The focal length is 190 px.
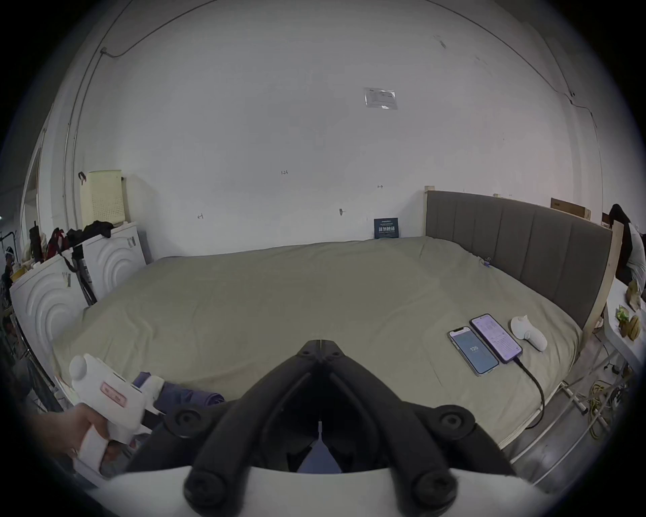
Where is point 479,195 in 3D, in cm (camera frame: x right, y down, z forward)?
(72.0, -29.2, 65.5)

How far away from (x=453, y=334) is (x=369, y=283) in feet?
1.084

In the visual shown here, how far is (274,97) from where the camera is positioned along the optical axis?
3.044 ft

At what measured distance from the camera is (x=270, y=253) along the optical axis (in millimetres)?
1055

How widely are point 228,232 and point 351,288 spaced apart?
990 millimetres

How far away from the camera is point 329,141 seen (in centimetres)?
106.3

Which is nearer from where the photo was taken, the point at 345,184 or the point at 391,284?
the point at 391,284

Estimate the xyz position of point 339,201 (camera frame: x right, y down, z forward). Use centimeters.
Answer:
(10.7, -37.2, 119.4)

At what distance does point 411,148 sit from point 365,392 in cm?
143.7

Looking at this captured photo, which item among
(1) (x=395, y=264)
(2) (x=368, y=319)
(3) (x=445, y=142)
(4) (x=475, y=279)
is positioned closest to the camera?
(2) (x=368, y=319)

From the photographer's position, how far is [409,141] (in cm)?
107.0

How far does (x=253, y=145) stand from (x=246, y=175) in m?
0.205

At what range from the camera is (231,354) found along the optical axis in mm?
371

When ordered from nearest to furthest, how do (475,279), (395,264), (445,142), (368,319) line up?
(368,319) → (475,279) → (395,264) → (445,142)

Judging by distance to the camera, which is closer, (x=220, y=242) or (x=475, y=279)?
(x=475, y=279)

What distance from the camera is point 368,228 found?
4.149 feet

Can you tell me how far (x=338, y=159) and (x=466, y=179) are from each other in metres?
1.055

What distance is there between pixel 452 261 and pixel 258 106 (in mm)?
1416

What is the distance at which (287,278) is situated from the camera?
2.391 ft

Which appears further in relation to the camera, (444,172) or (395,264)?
(444,172)

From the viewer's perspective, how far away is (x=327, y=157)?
1097 millimetres

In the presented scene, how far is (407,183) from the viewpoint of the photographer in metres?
1.172

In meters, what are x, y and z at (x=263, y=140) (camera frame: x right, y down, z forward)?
(-0.377, -0.751, 1.032)
